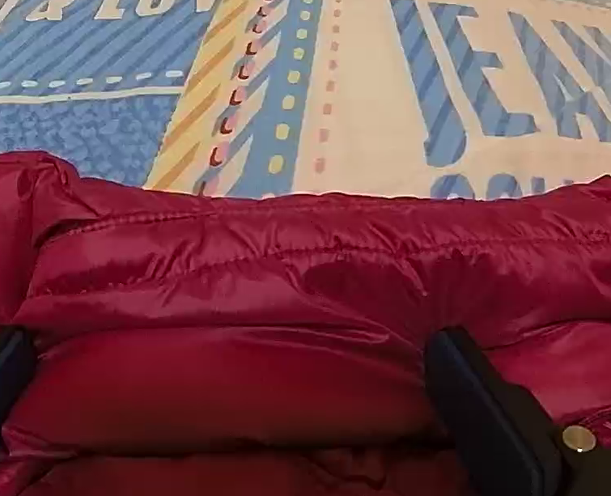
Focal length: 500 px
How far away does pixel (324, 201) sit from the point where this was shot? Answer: About 11.1 cm
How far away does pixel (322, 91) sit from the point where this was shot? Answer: About 16.3 cm
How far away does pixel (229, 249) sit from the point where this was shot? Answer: About 9.9 cm
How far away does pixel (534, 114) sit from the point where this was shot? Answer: About 16.9 cm
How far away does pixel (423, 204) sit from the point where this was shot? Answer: About 11.4 cm
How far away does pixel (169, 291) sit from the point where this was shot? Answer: About 9.5 cm
